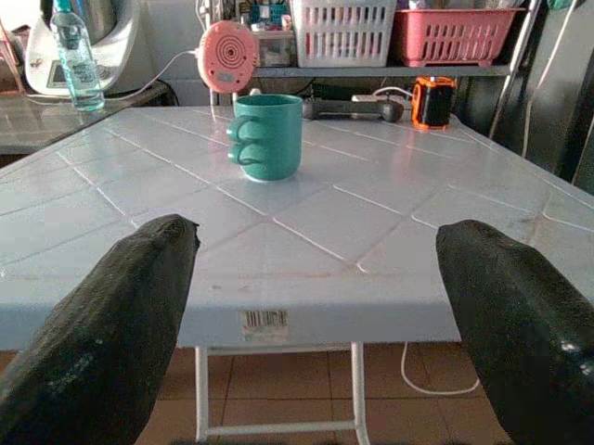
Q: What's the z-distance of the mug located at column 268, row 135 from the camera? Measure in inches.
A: 16.7 in.
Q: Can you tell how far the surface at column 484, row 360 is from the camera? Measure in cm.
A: 7.7 cm.
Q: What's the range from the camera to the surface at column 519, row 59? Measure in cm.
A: 87.9 cm.
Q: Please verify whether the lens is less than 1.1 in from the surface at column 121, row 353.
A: No.
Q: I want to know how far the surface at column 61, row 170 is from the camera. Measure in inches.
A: 19.7 in.
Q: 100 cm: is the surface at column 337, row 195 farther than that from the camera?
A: No.
